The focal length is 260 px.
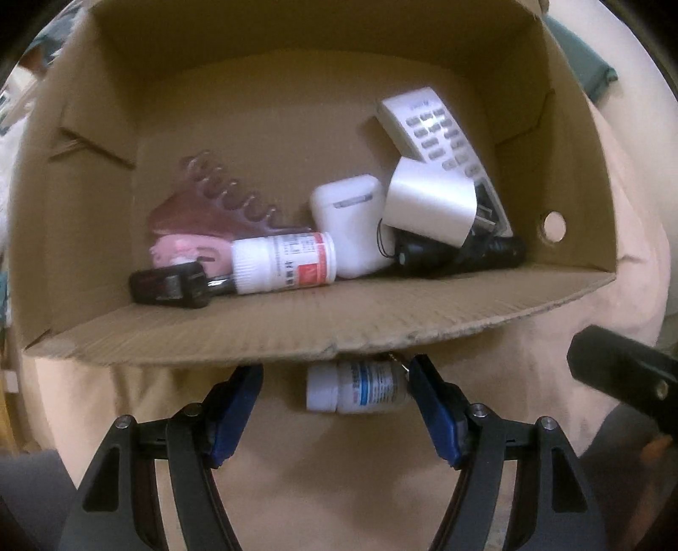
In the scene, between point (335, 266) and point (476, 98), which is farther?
point (476, 98)

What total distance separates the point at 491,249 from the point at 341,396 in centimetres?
11.5

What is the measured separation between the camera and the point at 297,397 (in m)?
0.128

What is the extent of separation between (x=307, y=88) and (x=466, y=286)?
6.22 inches

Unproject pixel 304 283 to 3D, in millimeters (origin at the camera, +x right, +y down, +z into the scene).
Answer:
(-15, -2, 121)

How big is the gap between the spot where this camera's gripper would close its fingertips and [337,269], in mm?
44

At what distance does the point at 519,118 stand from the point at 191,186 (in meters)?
0.230

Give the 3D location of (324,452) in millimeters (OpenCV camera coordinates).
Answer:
(-6, 89, 122)

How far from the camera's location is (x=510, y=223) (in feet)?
0.541

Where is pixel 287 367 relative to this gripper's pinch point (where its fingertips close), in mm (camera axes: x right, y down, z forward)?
(-26, 7, 1)

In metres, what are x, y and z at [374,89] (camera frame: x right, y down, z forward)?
(0.027, -0.140, 0.144)

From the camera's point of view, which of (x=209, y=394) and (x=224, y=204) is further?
(x=224, y=204)

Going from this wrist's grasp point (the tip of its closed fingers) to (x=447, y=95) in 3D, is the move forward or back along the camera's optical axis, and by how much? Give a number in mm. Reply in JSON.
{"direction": "forward", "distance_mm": 20}

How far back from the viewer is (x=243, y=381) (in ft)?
0.300

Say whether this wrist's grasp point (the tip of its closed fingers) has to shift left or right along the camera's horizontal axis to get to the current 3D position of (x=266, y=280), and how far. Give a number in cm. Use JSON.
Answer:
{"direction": "left", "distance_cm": 3.1}

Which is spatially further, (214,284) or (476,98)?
(476,98)

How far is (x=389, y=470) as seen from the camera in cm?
12.1

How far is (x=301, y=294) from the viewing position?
0.112 meters

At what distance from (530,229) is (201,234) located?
0.218 meters

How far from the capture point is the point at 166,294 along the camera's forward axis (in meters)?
0.105

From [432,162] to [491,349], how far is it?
0.407 feet

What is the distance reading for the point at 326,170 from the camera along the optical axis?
0.481 feet

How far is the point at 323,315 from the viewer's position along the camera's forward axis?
0.081 m

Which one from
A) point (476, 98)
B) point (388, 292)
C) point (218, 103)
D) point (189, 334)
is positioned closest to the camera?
point (189, 334)

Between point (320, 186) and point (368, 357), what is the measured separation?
0.093 m

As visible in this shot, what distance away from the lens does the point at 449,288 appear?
102 millimetres

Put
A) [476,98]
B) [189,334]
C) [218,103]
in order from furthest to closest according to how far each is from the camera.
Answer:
[476,98], [218,103], [189,334]
